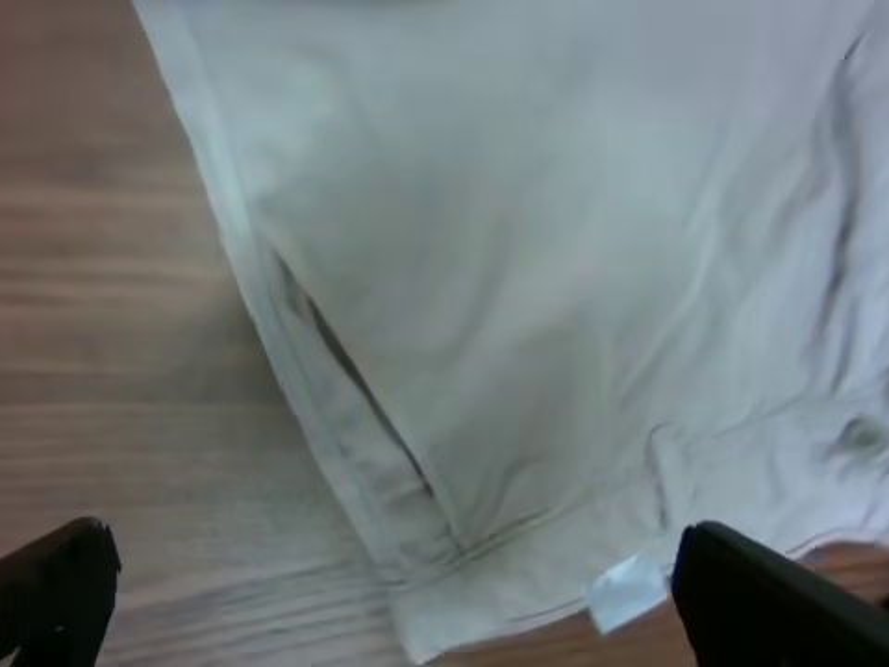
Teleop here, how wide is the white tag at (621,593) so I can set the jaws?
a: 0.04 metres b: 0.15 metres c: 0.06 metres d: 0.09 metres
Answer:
a
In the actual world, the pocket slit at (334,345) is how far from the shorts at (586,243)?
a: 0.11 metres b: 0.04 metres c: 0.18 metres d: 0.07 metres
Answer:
a
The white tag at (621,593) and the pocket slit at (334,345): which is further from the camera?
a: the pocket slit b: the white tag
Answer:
b
